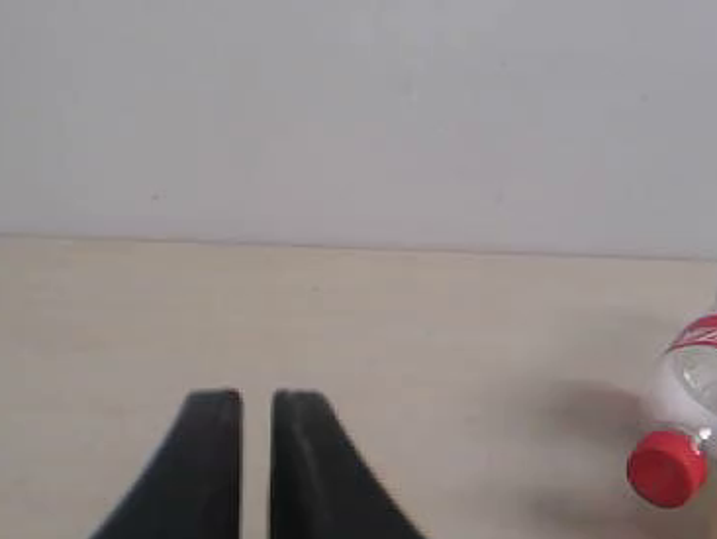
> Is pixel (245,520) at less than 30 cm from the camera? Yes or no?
no
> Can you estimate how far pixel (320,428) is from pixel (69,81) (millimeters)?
565
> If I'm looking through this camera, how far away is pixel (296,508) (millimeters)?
91
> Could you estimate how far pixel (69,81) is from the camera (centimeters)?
62.0
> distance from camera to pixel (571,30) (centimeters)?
63.9
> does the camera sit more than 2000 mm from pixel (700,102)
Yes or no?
no
